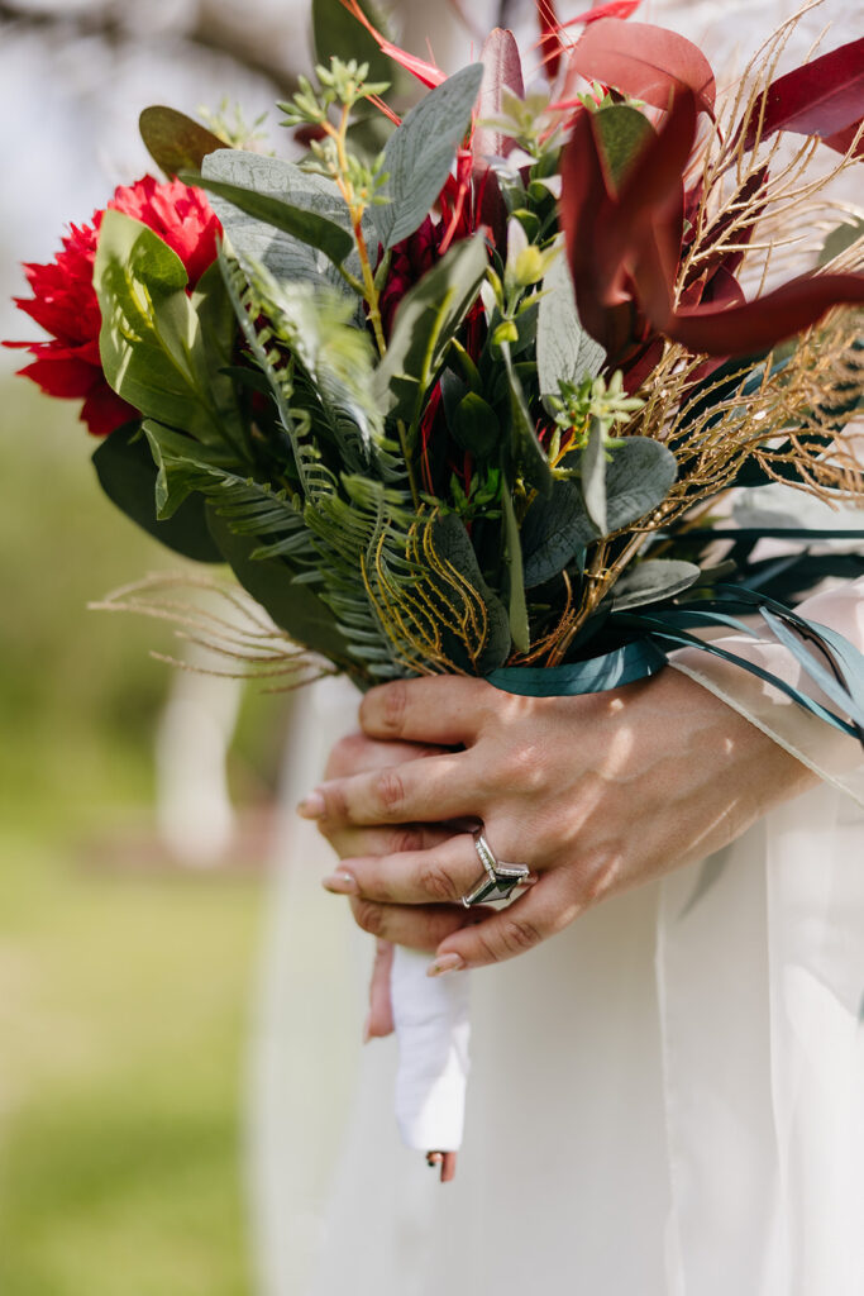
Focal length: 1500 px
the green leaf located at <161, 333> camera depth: 43 centimeters
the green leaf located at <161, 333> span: 7 centimeters
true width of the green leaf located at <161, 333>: 4 centimeters
